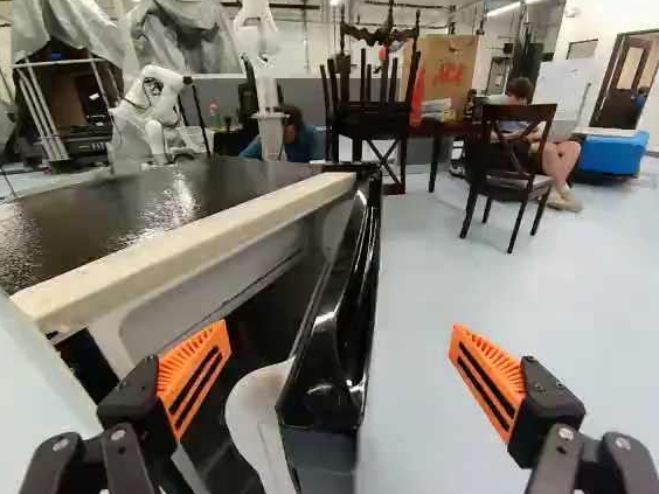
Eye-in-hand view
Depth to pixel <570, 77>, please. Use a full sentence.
From the viewpoint of this photo, pixel <570, 77> is 5363 mm away.
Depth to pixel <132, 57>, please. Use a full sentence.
From the viewpoint of this photo, pixel <132, 57> is 2967 mm away.
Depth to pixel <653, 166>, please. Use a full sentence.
From the viewpoint of this photo, pixel <653, 166> is 4137 mm away.
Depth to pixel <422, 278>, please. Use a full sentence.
From the viewpoint of this photo, pixel <422, 278> is 1631 mm away.
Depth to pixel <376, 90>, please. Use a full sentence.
From the viewpoint of this photo, pixel <376, 90> is 2407 mm away.
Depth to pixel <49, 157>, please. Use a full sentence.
From the viewpoint of this photo, pixel <49, 157> is 4534 mm away.
